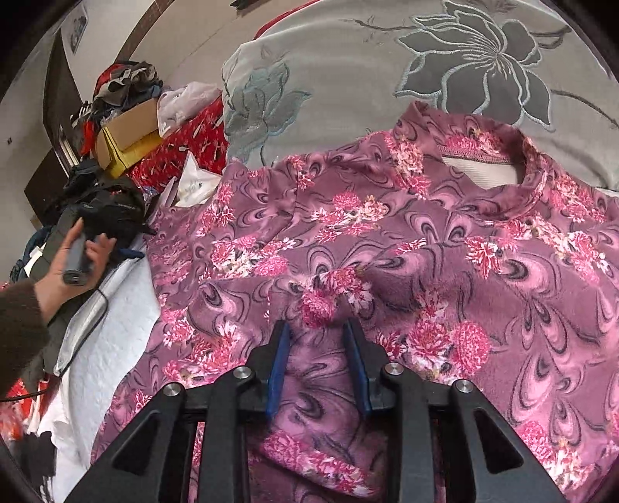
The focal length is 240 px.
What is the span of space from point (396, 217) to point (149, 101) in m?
0.95

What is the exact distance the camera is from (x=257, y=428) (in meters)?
0.08

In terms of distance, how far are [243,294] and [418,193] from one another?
14.2 cm

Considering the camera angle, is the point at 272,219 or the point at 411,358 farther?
the point at 272,219

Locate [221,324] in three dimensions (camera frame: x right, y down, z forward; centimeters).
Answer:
(-5.4, 3.6, 13.3)

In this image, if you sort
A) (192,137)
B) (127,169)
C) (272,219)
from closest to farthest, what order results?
(272,219) < (192,137) < (127,169)

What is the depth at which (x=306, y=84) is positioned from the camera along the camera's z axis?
0.21m

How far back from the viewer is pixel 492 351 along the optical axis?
0.07 m

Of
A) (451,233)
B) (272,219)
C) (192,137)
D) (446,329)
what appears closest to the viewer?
(446,329)

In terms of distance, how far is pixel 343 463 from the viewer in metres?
0.06

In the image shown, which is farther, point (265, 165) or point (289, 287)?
point (265, 165)

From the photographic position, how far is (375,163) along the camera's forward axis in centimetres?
17.8

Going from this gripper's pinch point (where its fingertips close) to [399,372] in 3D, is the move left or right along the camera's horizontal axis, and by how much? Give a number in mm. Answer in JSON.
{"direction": "right", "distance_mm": 30}

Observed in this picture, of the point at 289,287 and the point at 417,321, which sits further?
the point at 289,287

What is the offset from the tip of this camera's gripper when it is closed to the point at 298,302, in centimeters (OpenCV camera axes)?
(-0.8, -1.6, -0.5)

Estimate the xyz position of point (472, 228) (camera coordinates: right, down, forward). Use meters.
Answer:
(0.099, -0.022, 0.122)

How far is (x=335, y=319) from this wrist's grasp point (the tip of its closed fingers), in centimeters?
2.0

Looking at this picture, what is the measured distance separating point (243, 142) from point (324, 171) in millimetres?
148

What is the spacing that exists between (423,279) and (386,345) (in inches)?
1.41

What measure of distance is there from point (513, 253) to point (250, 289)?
0.15 metres

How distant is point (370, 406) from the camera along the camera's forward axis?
0.215 ft

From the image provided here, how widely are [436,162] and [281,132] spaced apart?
0.17m

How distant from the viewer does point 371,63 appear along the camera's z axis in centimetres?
16.9

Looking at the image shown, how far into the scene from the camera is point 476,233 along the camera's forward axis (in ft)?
0.38

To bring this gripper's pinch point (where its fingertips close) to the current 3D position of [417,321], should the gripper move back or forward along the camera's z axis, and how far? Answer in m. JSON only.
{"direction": "back", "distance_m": 0.030}

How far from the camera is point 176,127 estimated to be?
50.6 centimetres

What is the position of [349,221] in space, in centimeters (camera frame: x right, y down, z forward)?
(2.8, -3.2, 17.4)
